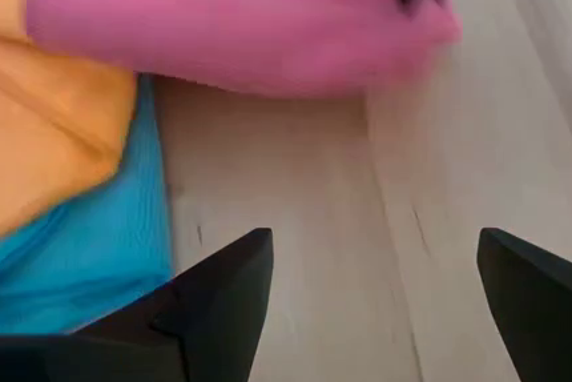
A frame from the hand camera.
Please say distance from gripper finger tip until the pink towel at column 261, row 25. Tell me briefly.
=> Close to 4.1 in.
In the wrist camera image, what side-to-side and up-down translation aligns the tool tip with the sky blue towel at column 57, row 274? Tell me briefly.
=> Just 5.0 in to the left and 1.7 in down.
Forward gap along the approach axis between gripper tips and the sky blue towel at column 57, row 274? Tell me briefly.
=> That'd be 2.0 in.
